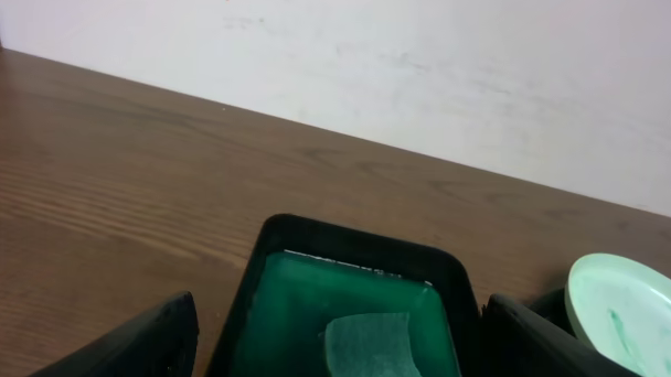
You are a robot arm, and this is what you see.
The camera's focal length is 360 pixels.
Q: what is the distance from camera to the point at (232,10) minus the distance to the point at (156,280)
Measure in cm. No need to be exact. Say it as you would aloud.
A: twenty-five centimetres
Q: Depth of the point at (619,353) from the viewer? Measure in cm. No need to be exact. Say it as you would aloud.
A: thirty-two centimetres
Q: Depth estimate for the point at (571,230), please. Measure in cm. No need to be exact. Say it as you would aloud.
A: fifty-three centimetres
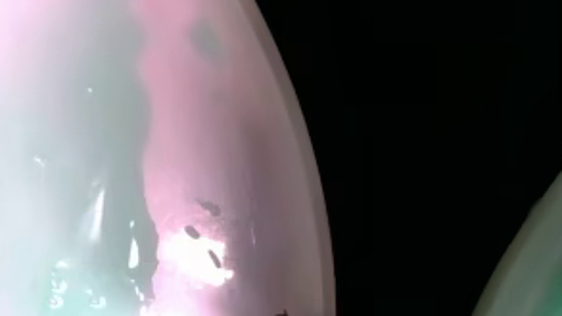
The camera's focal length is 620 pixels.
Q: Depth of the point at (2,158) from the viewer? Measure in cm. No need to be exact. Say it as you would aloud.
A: eleven centimetres
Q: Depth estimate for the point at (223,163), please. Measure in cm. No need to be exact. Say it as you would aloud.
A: ten centimetres
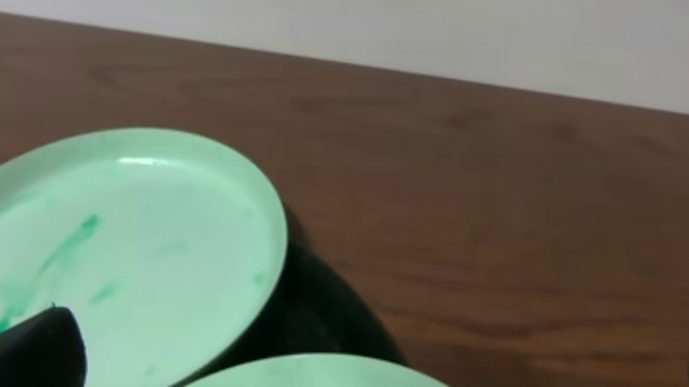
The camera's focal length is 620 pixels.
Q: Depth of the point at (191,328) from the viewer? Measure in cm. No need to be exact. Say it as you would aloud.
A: thirty-one centimetres
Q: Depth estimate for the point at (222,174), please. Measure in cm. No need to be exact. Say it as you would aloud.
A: thirty-seven centimetres
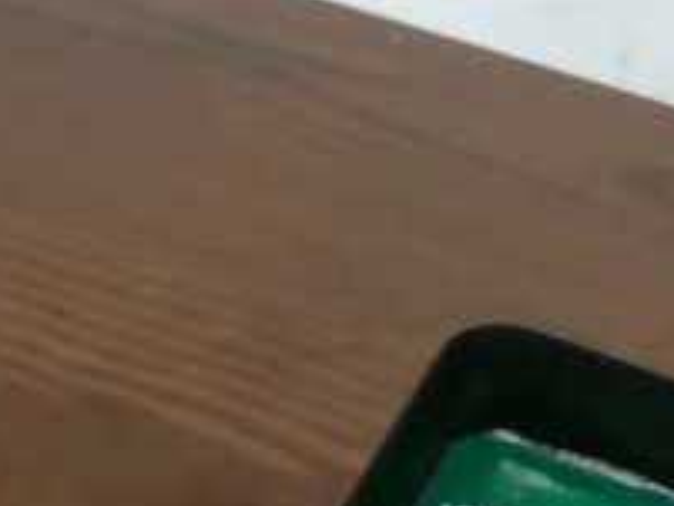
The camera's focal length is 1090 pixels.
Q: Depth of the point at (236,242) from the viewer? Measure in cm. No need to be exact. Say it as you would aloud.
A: forty-three centimetres
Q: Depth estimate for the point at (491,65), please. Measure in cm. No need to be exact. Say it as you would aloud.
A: sixty-one centimetres
